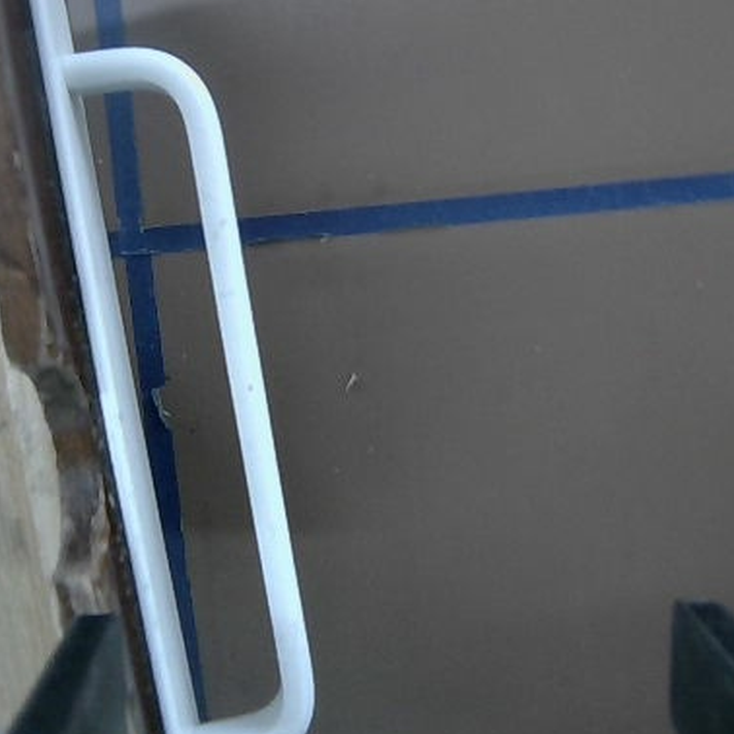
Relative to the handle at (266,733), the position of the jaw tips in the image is higher.
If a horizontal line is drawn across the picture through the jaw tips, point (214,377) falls above it.
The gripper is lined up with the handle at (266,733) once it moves 0.025m left and 0.044m down.
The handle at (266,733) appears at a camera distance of 0.203m.
